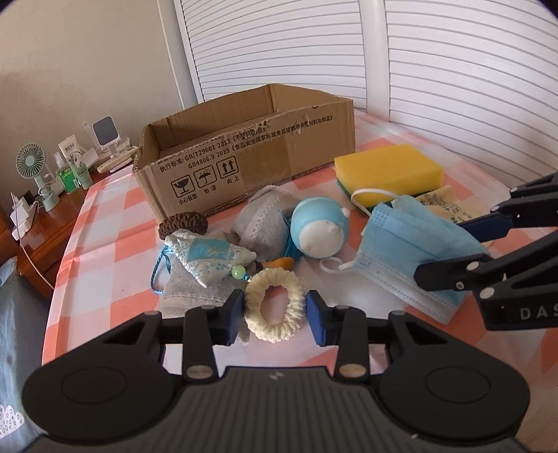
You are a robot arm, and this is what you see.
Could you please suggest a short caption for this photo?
Gripper over a cluttered tabletop

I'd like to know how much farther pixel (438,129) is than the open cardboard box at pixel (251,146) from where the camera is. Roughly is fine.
13 cm

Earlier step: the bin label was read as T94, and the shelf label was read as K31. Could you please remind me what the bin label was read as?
The bin label was read as T94.

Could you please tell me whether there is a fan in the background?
Yes, on the left.

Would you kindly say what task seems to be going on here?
A gripper seems to be picking up small items from a pile on a table.

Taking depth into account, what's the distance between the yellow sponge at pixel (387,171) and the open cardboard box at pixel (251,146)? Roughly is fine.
14 cm

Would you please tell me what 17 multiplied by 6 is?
17 multiplied by 6 is 102.

